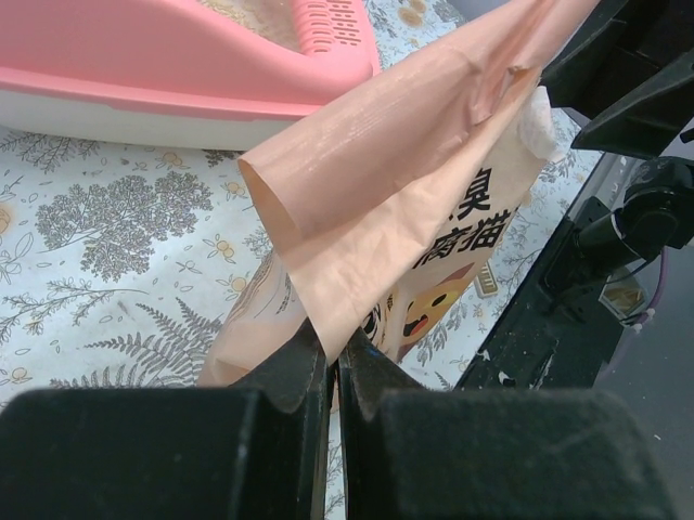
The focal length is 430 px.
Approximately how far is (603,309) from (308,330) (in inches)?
19.71

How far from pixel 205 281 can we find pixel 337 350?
262 mm

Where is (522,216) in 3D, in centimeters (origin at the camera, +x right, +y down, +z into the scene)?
(22.4, -5.8, 51.6)

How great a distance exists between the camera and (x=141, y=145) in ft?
1.21

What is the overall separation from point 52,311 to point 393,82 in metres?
0.29

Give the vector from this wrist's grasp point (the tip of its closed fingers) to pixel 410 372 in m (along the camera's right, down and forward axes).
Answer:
(0.064, 0.077, 0.223)

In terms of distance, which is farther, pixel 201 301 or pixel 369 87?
pixel 201 301

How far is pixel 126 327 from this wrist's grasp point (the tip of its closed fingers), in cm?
21.9

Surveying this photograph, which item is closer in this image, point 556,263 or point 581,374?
point 581,374

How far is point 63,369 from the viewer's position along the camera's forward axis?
28.0cm

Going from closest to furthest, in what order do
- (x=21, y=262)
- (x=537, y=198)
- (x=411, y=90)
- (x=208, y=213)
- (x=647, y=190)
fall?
1. (x=411, y=90)
2. (x=21, y=262)
3. (x=208, y=213)
4. (x=647, y=190)
5. (x=537, y=198)

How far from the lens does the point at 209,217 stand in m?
0.36

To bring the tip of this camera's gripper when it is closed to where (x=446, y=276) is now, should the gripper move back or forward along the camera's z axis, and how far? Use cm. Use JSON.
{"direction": "forward", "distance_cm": 4.7}

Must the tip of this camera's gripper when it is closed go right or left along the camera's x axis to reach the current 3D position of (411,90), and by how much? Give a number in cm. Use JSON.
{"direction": "right", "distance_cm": 1.9}

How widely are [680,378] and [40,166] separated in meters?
0.70

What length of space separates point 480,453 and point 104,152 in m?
0.40

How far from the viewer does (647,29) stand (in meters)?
0.29

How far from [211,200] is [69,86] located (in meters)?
0.13

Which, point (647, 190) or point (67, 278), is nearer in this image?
point (67, 278)

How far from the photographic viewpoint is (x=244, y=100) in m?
0.32

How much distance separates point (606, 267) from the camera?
0.50 metres

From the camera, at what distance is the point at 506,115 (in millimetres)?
111

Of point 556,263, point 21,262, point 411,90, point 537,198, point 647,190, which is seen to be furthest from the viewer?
point 537,198

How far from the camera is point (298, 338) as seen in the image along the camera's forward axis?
0.11 m

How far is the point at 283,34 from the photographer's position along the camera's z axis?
0.49 meters

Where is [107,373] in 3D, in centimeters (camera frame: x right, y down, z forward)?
(-15.8, 7.5, 28.9)

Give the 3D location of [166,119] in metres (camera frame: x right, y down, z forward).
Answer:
(-0.130, -0.109, 0.319)
